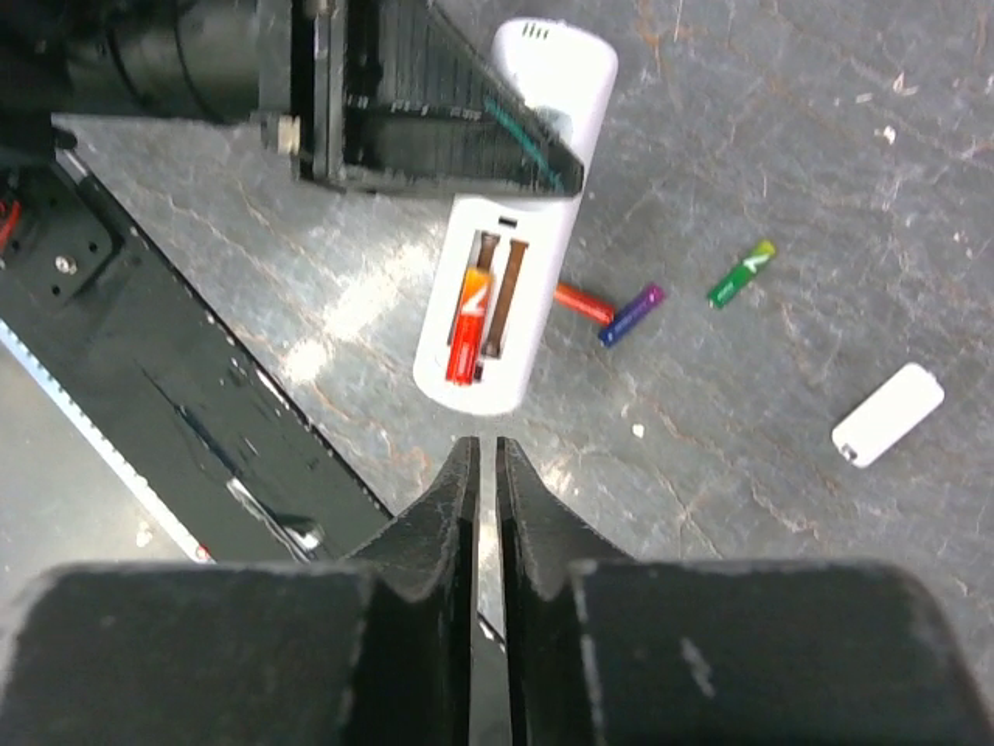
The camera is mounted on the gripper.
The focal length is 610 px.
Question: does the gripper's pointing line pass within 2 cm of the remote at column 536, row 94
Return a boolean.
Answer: false

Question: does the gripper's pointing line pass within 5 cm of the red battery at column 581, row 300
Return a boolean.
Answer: false

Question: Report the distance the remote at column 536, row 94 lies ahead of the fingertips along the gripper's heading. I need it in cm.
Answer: 12.4

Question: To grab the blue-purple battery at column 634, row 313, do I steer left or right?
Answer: right

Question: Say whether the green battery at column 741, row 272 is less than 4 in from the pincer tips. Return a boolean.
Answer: false

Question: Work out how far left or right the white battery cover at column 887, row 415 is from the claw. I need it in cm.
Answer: right: 21.7

